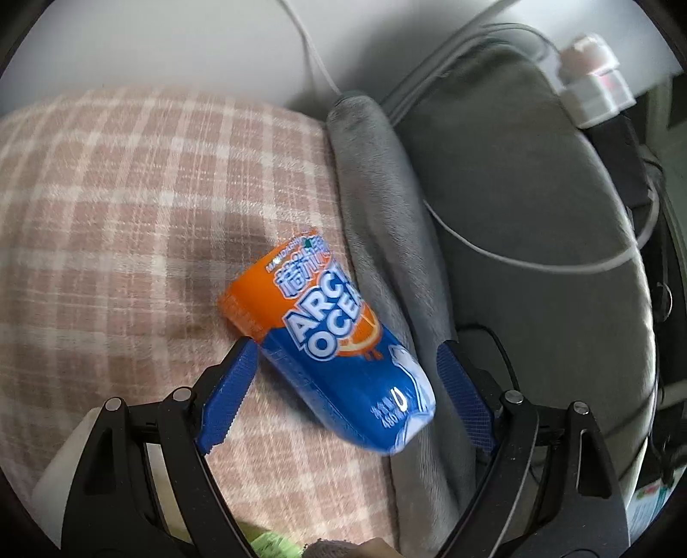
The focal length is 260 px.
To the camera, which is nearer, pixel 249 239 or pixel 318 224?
pixel 249 239

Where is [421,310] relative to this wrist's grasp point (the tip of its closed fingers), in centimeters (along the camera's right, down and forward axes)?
(4.9, -1.0, 4.4)

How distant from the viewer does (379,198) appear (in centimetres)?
18.8

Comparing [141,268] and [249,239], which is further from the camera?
[249,239]

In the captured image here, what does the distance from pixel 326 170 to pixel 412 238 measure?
0.324 ft

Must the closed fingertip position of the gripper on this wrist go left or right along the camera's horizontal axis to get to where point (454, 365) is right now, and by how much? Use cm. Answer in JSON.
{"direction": "right", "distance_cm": 4.0}

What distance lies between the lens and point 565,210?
0.393ft

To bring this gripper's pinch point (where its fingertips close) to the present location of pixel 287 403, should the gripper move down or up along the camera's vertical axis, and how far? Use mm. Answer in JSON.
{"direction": "down", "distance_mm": 43}

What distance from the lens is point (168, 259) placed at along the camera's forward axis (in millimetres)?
128

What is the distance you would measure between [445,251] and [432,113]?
0.439ft

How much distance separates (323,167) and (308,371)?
17.5cm

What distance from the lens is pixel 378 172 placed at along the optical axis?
0.626 feet

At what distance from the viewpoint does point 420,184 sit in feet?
0.738

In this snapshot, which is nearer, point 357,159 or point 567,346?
point 567,346

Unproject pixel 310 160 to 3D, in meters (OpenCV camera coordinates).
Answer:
(-0.031, -0.095, 0.212)

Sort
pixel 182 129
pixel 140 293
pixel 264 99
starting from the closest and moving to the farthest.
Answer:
pixel 140 293 < pixel 182 129 < pixel 264 99

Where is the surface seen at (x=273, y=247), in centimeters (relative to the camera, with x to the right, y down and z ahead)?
(-4.8, -1.6, 16.9)

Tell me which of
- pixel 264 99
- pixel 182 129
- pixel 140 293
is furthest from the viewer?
pixel 264 99

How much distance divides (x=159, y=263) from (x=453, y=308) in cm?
20.4

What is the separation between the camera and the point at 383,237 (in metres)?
0.186

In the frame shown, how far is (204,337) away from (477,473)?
8.61 inches

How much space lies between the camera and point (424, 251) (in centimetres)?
18.0

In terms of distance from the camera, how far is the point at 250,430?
0.124m

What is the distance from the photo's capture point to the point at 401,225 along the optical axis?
18.1 centimetres

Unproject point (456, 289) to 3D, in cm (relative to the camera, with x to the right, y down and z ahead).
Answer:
(8.5, 1.4, 19.2)

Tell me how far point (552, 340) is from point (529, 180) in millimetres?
106

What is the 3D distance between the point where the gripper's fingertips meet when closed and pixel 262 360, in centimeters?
5.4
